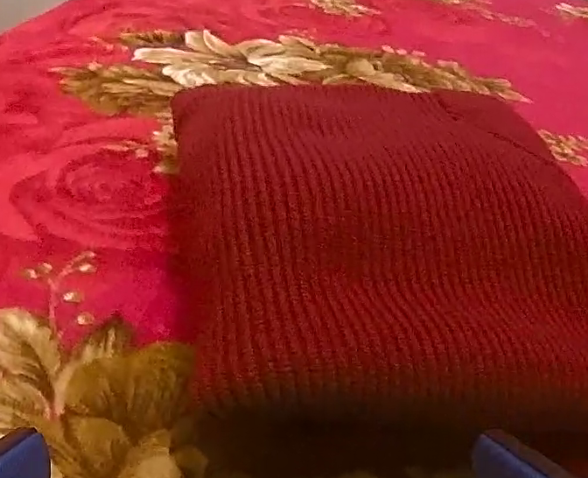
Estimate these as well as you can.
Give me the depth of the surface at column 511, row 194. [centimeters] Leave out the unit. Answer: 31.9
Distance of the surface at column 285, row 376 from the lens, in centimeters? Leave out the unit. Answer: 22.8
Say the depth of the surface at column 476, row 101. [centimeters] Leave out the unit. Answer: 43.4
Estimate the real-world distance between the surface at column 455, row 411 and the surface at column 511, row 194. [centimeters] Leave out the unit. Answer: 12.9
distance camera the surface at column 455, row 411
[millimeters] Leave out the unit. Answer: 238
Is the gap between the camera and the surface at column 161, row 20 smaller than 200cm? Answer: Yes.
